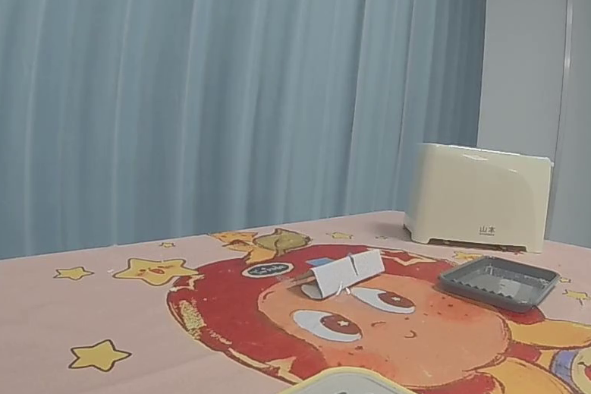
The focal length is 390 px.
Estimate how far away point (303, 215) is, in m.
1.418
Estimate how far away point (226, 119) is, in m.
1.112
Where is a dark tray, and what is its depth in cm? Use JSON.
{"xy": [528, 288], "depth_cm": 40.7}
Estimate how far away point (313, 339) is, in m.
0.270
